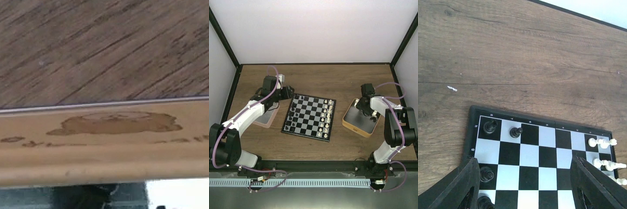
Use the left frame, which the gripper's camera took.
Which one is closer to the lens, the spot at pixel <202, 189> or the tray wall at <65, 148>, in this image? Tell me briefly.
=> the tray wall at <65, 148>
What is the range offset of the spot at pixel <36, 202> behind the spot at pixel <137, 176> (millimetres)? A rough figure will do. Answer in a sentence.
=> I'd say 58 mm.
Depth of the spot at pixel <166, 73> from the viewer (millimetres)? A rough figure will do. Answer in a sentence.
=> I'd estimate 109 mm.
